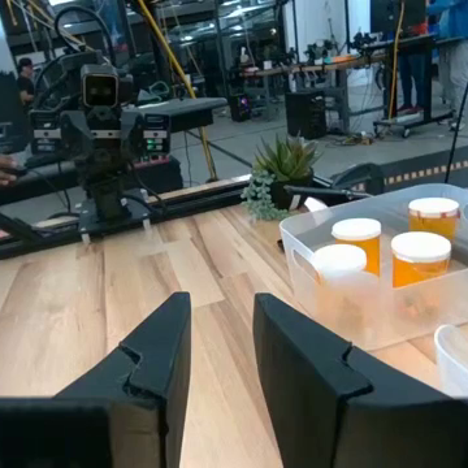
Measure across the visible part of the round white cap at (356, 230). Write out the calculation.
True size ~ 4.4 cm
Endpoints: (332, 230), (380, 230)
Size in pixels = 380 - 332 = 48 px
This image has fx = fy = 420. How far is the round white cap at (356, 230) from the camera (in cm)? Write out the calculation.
Depth = focal length * true size / size in pixels = 420 * 4.4 / 48 = 38.5 cm
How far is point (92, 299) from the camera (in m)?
0.53
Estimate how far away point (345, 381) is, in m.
0.06
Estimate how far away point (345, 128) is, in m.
4.75
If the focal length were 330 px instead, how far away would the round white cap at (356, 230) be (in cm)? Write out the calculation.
Depth = focal length * true size / size in pixels = 330 * 4.4 / 48 = 30.3 cm
